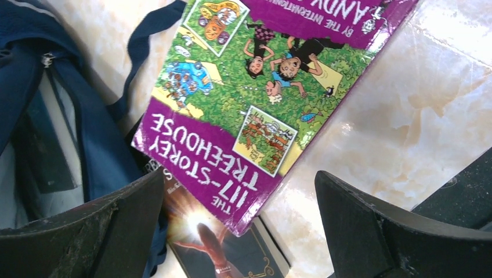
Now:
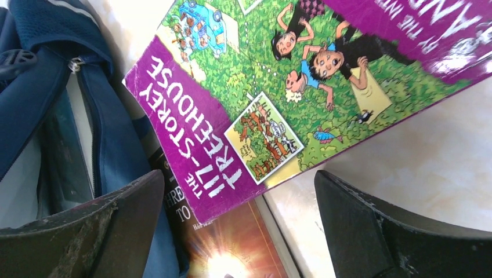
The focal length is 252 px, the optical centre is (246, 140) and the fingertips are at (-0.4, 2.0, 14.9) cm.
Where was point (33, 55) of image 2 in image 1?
[9, 51]
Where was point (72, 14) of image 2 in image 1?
[37, 14]
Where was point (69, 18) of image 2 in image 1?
[35, 18]
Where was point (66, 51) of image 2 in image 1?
[37, 46]
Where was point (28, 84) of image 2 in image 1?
[8, 77]
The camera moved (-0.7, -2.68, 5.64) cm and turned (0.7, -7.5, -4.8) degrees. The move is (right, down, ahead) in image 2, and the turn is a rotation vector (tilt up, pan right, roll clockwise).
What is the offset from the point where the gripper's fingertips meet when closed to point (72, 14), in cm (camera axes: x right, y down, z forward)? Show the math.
Match in image 1: (37, 14)
Lens distortion: small
Without the rotation = (37, 14) rotated by (-0.7, 7.5, 4.8) degrees = (98, 15)
Disparity in x = 98 − 72 = 26 px
Pixels from centre = 98 − 246 = -148 px
Depth = (focal length × move right − pixels from centre × move ahead) / disparity = (252 × (-0.7) − (-148) × 5.64) / 26 = (-176.4 − (-834.72)) / 26 = 658.32 / 26 = 25.3 cm
Right of the camera ≈ -17.7 cm
Down from the camera ≈ -13.0 cm
Offset = (right, down, depth) − fingertips = (-17.7, -13.0, 25.3) − (-0.4, 2.0, 14.9) = (-17.3, -15.0, 10.4) cm
Is that point where the fingertips would close? no
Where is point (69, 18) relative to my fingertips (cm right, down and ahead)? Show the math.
Match in image 1: (35, 18)
Lens distortion: small
Without the rotation = (35, 18) rotated by (-0.7, 7.5, 4.8) degrees = (96, 18)
Disparity in x = 96 − 69 = 27 px
Pixels from centre = 96 − 246 = -150 px
Depth = (focal length × move right − pixels from centre × move ahead) / disparity = (252 × (-0.7) − (-150) × 5.64) / 27 = (-176.4 − (-846)) / 27 = 669.6 / 27 = 24.8 cm
Right of the camera ≈ -17.7 cm
Down from the camera ≈ -12.2 cm
Offset = (right, down, depth) − fingertips = (-17.7, -12.2, 24.8) − (-0.4, 2.0, 14.9) = (-17.3, -14.2, 9.9) cm
Is that point where the fingertips would close? no
